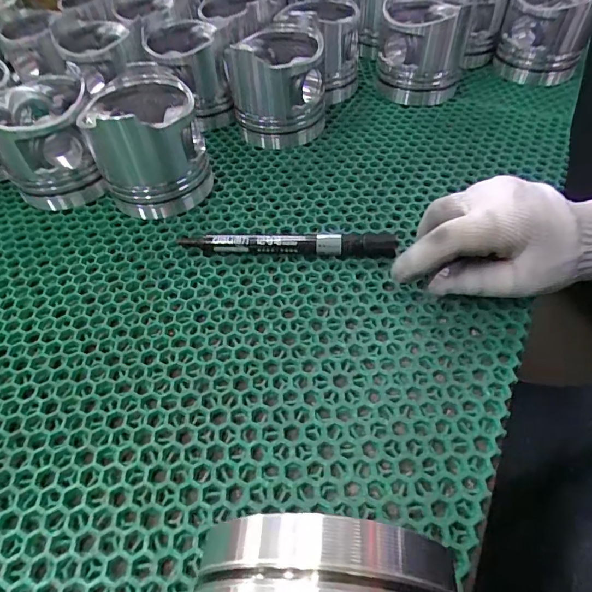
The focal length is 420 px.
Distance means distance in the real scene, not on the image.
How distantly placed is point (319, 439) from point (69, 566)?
0.134m

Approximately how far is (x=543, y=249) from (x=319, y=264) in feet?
0.474

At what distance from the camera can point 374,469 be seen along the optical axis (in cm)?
22.1

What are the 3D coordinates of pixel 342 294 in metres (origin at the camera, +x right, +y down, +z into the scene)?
(0.033, -0.001, 0.296)

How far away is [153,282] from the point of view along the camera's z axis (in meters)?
0.308

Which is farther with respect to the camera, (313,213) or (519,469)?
(519,469)

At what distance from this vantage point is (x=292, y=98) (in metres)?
0.375

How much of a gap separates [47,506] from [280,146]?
339mm

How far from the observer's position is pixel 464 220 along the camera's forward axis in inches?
9.97

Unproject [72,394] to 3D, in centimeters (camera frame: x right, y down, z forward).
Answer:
(-13.6, 6.0, 25.4)

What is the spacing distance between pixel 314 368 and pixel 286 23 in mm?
330

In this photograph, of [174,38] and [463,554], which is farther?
[174,38]

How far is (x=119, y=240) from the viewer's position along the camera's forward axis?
0.339 metres

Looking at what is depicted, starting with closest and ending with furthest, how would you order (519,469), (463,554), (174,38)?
(463,554) → (519,469) → (174,38)

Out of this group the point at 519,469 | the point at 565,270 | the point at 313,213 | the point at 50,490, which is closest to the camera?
the point at 50,490

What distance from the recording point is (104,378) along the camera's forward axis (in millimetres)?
259

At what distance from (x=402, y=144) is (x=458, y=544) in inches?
13.32

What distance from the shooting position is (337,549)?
0.120 meters

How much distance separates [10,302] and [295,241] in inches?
8.30

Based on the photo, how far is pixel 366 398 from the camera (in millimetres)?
248

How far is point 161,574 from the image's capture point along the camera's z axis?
196 mm

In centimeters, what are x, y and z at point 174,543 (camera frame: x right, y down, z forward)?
(-5.9, 12.0, 20.3)
